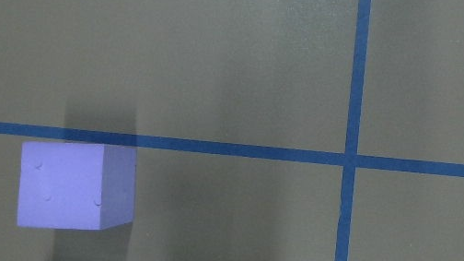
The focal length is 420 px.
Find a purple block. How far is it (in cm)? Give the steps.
Location: (75, 186)
Edges: (75, 228), (78, 144)
Size in pixels = sqrt((78 - 75)^2 + (228 - 144)^2) = 84 px
Actual size ≈ 5.9 cm
Distance = focal length * actual size / size in pixels = 420 * 5.9 / 84 = 29.5 cm
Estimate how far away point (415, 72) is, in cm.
34.9
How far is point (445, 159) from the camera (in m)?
0.34
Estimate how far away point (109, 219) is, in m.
0.31
